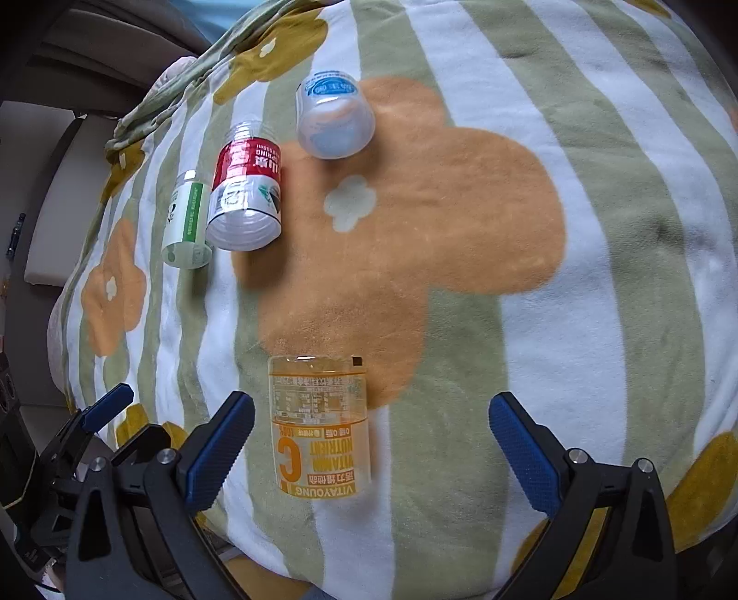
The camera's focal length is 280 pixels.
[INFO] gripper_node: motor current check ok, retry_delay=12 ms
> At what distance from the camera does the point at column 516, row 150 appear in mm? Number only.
149
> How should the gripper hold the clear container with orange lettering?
Gently by its sides, without squeezing hard.
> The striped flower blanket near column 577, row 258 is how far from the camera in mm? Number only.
127
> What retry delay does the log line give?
The log line gives a retry delay of 12 ms.
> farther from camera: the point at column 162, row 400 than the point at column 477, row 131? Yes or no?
Yes
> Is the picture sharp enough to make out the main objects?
Yes, the main objects are clear enough to make out.
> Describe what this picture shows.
Four clear plastic bottles or containers lie on a striped blanket with a flower pattern, with dark gripper fingers with blue pads at the lower edge.
